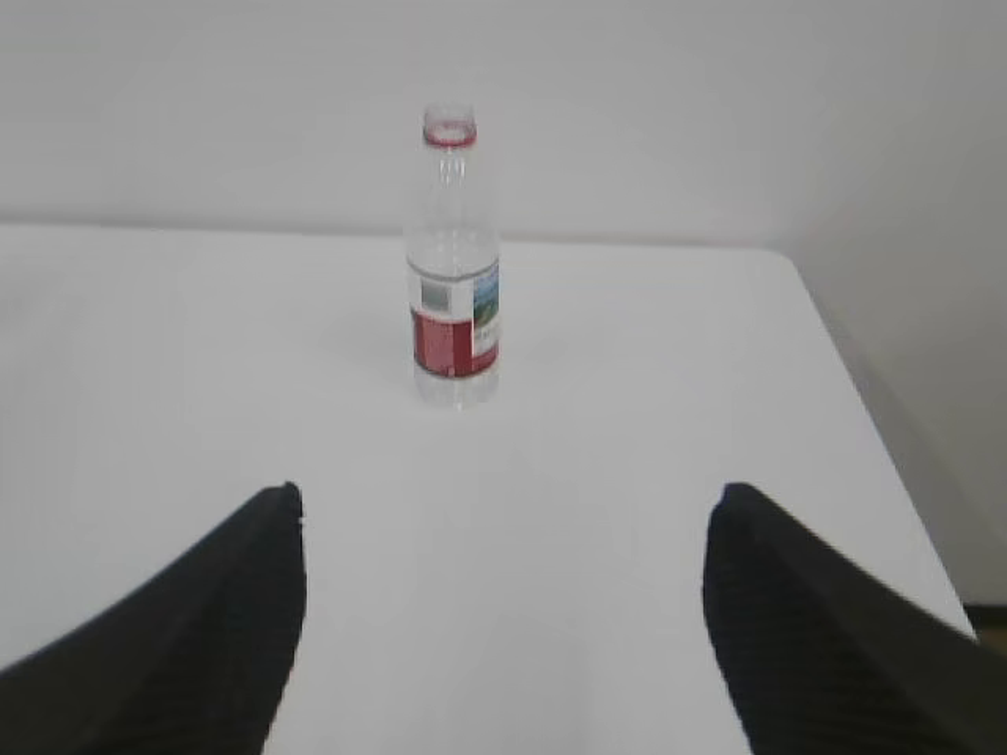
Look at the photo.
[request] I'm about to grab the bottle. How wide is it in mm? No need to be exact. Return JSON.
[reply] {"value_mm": 57}
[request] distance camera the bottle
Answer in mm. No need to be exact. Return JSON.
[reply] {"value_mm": 475}
